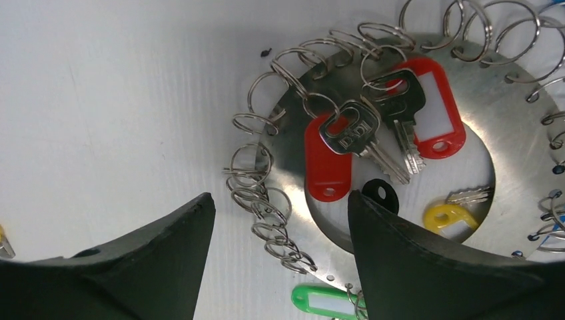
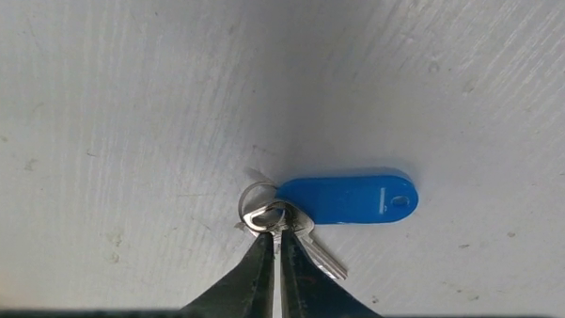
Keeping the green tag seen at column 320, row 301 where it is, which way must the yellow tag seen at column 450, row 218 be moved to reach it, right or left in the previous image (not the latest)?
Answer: Left
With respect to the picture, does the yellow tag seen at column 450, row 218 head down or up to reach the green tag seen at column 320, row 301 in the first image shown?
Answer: Down
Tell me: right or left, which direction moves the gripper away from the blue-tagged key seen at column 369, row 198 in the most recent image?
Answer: Left
